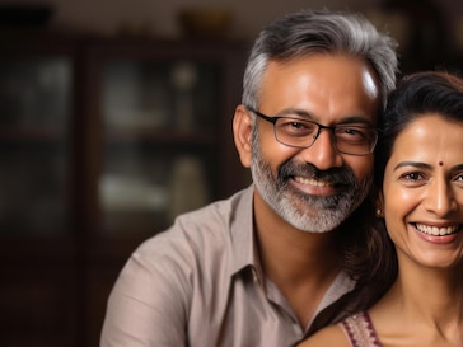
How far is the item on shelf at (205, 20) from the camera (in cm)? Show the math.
Edge pixels: (176, 20), (234, 22)
Actual size ≈ 23.7 cm
Apparent size = sqrt((234 - 176)^2 + (22 - 20)^2) = 58 px
Focal length ≈ 1290 px
Depth = focal length * actual size / apparent size = 1290 * 23.7 / 58 = 527.1 cm
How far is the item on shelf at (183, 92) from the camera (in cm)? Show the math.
Edge pixels: (184, 61), (184, 132)
Actual size ≈ 30.2 cm
Apparent size = 132 - 61 = 71 px
Depth = focal length * actual size / apparent size = 1290 * 30.2 / 71 = 548.7 cm
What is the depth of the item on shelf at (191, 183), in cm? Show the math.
Edge pixels: (186, 155), (189, 211)
Actual size ≈ 24.1 cm
Apparent size = sqrt((189 - 186)^2 + (211 - 155)^2) = 56 px
Depth = focal length * actual size / apparent size = 1290 * 24.1 / 56 = 555.2 cm
